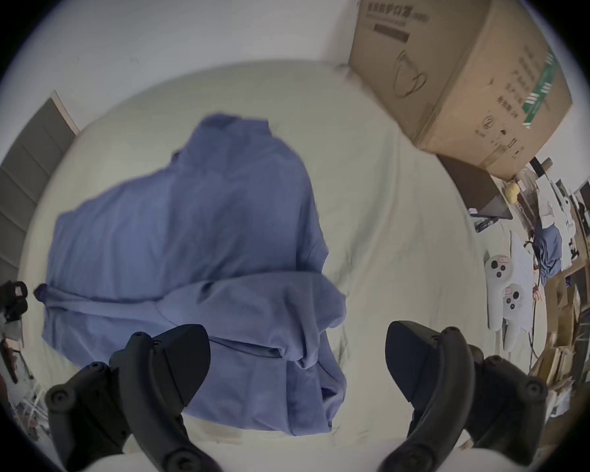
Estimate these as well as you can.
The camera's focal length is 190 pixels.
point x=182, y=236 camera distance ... 0.20m.
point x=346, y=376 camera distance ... 0.16m.
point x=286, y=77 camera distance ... 0.42m.
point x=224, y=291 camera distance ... 0.20m.
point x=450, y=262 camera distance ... 0.22m.
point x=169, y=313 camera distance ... 0.18m.
